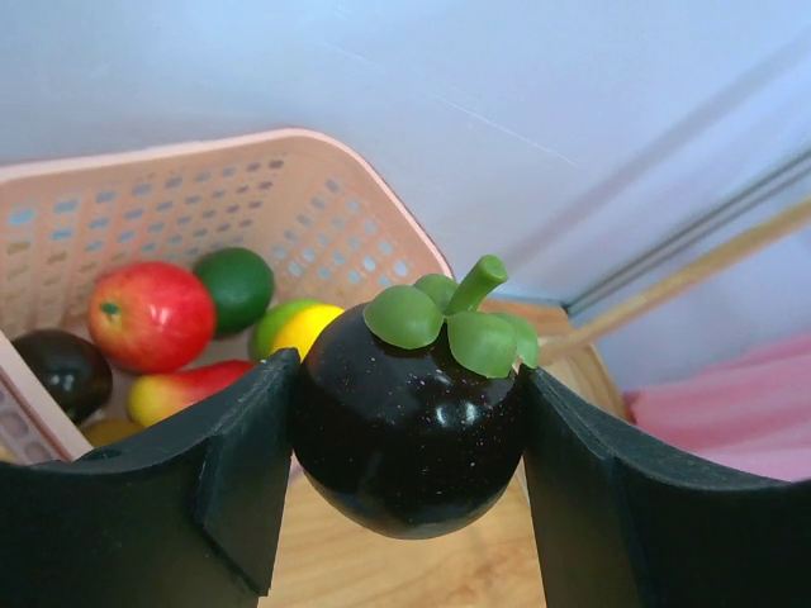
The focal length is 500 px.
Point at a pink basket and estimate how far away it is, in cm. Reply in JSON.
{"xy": [292, 195], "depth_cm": 42.0}
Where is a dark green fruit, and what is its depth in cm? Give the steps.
Position in the image: (71, 367)
Endpoints: (41, 330), (101, 405)
Size in pixels = sqrt((101 - 41)^2 + (405 - 330)^2) = 96 px
True size: about 5.8 cm
Distance = focal length * true size / size in pixels = 500 * 5.8 / 96 = 30.2 cm
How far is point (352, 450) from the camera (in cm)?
11.2
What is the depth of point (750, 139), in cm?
61.5
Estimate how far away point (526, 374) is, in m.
0.135
